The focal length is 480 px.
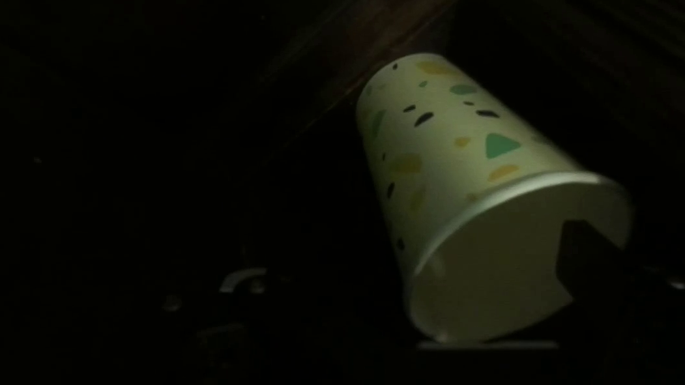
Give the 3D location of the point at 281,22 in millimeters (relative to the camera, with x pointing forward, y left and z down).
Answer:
(211, 27, -76)

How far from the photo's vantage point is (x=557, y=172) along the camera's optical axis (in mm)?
138

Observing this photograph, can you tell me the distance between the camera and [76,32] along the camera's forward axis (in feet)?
0.633

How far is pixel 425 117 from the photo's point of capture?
0.182m

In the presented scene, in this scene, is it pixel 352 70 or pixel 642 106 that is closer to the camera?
pixel 642 106

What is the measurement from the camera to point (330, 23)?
0.215m

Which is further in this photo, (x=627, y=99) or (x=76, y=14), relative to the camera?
(x=76, y=14)

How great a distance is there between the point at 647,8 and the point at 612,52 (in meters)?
0.015

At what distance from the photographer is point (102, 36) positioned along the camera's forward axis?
0.644 feet

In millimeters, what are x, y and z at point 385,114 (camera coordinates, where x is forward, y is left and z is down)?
(204, -18, -34)

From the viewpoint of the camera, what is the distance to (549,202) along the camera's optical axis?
0.457 ft

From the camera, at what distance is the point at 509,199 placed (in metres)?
0.137

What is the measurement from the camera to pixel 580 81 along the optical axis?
5.94 inches

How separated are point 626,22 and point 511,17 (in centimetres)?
5.2

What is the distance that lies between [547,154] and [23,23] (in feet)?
0.652

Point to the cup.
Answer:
(440,130)

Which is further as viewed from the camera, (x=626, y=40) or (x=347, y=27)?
(x=347, y=27)

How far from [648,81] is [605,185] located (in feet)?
0.099
